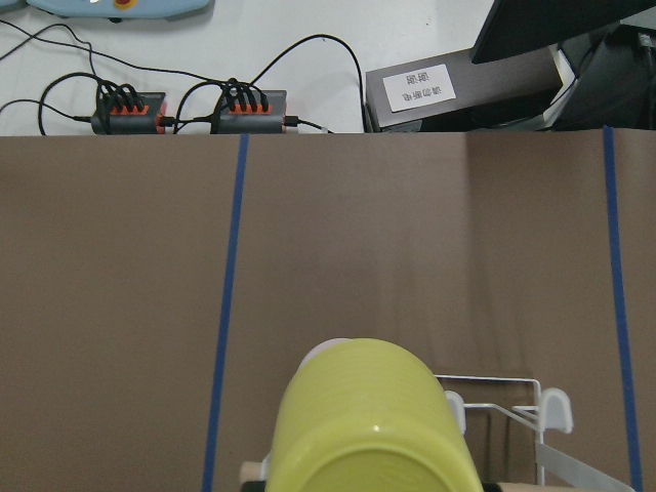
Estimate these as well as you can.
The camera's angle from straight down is 15 degrees.
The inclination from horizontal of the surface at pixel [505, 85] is 0 degrees.
